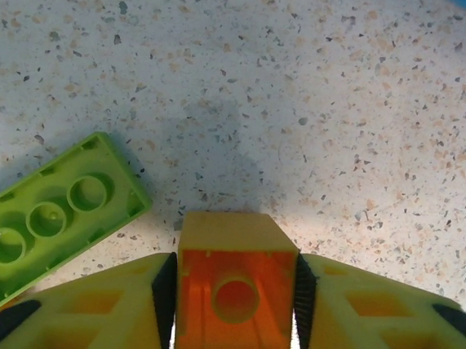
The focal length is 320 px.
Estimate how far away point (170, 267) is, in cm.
8.5
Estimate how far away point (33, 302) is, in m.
0.063
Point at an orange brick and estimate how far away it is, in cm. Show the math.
Position in the image: (236, 288)
Opposite edges: (178, 279), (294, 284)
Size in the image = sqrt((294 - 178)**2 + (284 - 279)**2) = 116 px
Physical size ~ 3.0 cm
Distance from the camera = focal length * physical size / size in the image = 320 * 3.0 / 116 = 8.3 cm
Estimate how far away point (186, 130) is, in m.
0.121
